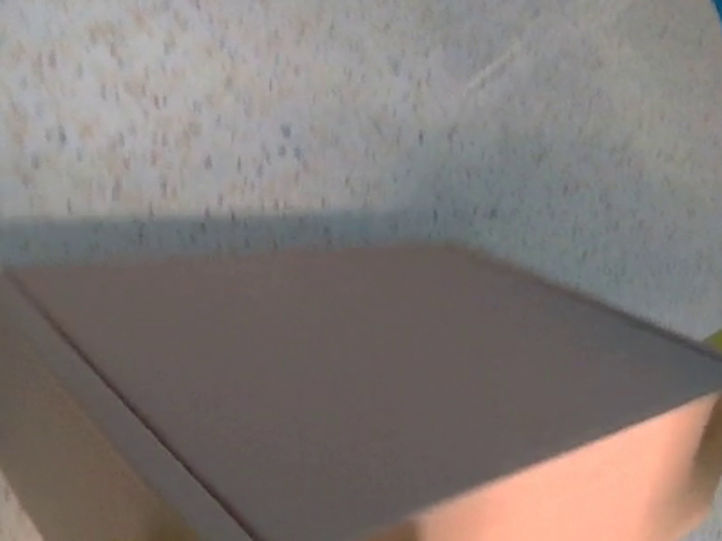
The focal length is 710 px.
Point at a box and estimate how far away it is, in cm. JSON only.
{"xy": [295, 422], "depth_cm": 10.3}
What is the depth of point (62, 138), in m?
0.197
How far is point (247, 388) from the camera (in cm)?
11.0
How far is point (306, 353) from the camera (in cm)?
12.5
